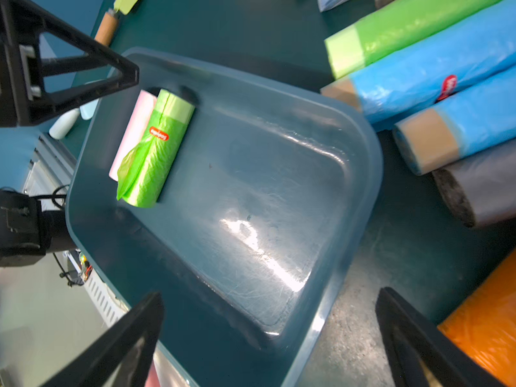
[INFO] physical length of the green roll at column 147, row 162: 0.144 meters.
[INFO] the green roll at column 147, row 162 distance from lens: 0.281 meters.
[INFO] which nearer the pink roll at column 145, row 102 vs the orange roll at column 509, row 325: The orange roll.
